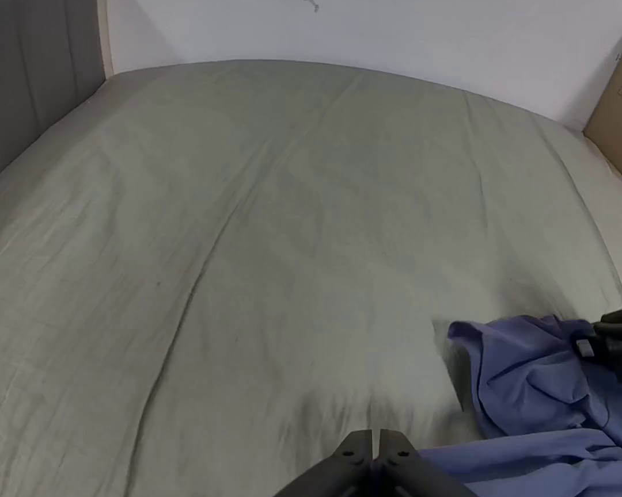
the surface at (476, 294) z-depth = 28 cm
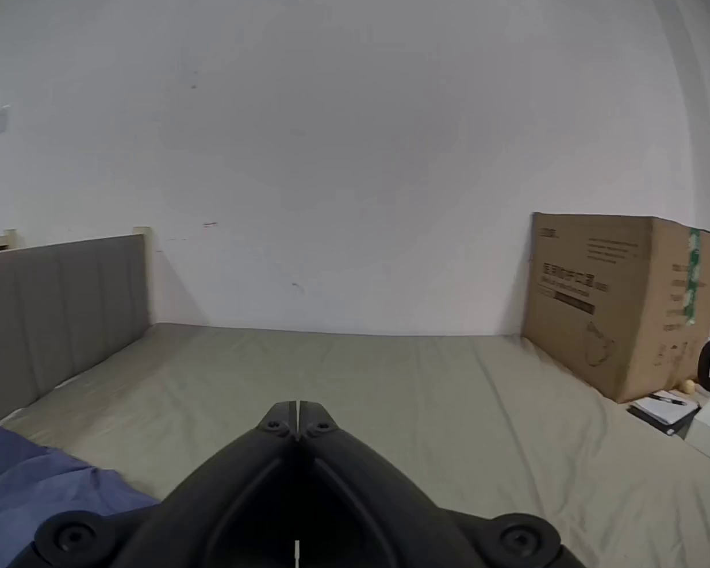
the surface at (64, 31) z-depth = 82 cm
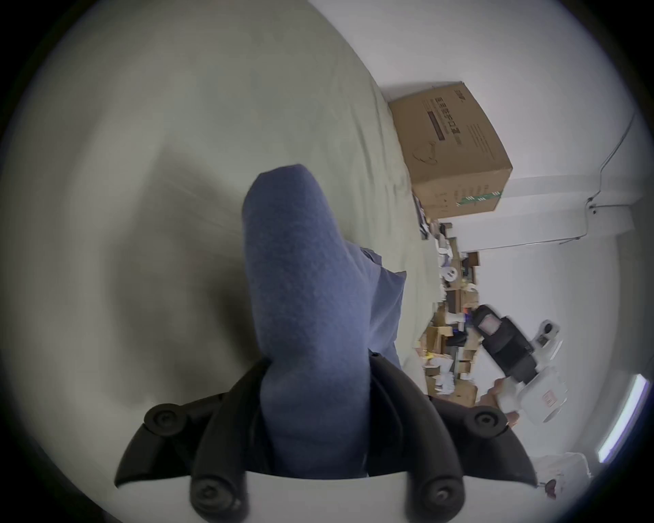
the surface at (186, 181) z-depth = 8 cm
